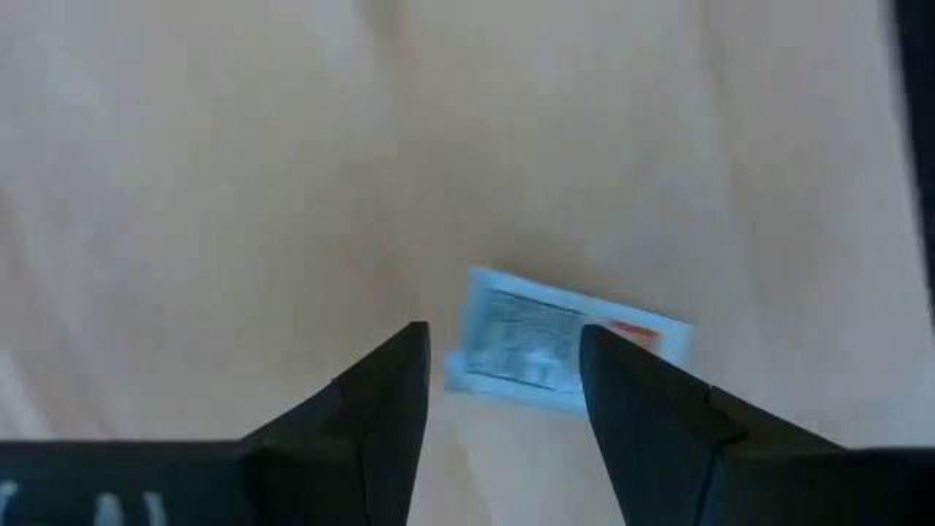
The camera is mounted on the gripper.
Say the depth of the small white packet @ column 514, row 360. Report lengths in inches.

4.5

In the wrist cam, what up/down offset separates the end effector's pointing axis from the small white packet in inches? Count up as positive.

-0.2

